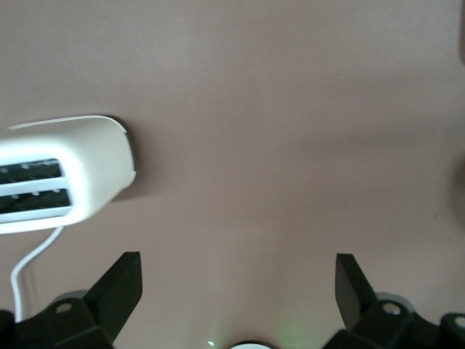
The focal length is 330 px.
Input: Along the hand's own axes, what displacement gets it to the cream toaster at pixel <53, 174>? Answer in cm. Reply in plain English.
Output: Shift 27.4 centimetres to the left, 0.0 centimetres up and 28.8 centimetres forward.
